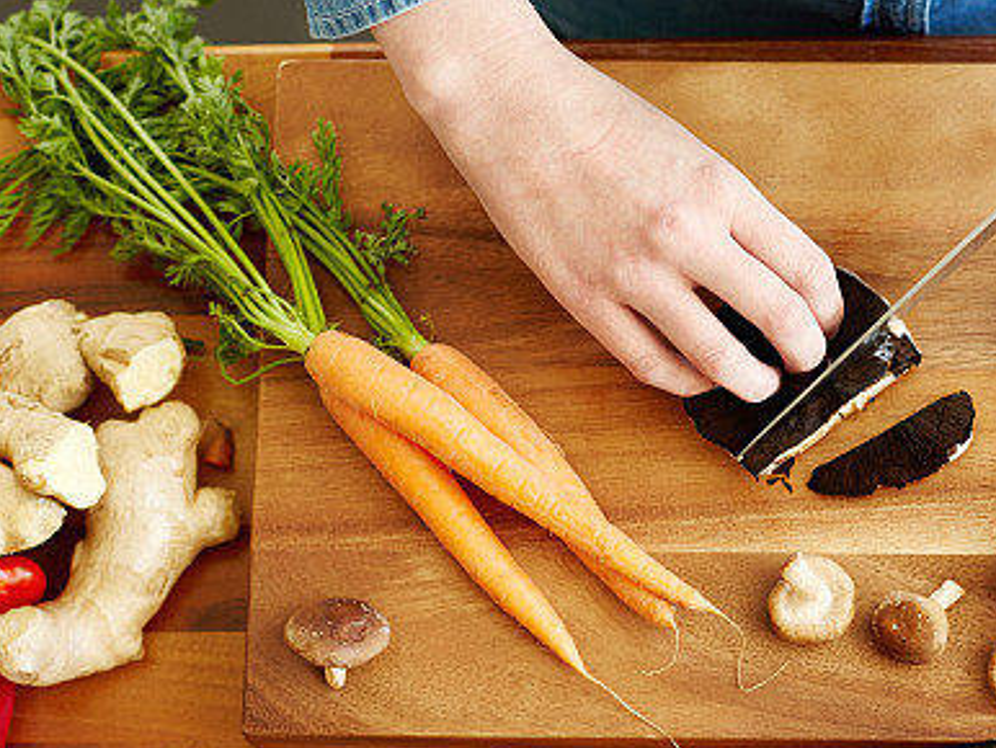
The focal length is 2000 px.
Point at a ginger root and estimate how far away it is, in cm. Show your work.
Position in the image: (119, 553)
Opposite edges: (34, 684), (197, 413)
Apparent size = √((197 − 34)² + (684 − 413)²) = 316 px
Physical size ≈ 12.4 cm
Depth = focal length × physical size ÷ apparent size = 2000 × 12.4 ÷ 316 = 78.5 cm
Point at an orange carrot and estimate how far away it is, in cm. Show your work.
Position in the image: (476, 455)
Opposite edges: (316, 341), (713, 610)
Apparent size = √((713 − 316)² + (610 − 341)²) = 480 px
Physical size ≈ 18.7 cm
Depth = focal length × physical size ÷ apparent size = 2000 × 18.7 ÷ 480 = 77.9 cm
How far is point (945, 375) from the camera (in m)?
0.800
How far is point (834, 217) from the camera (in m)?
0.810
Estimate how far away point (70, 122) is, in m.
0.815
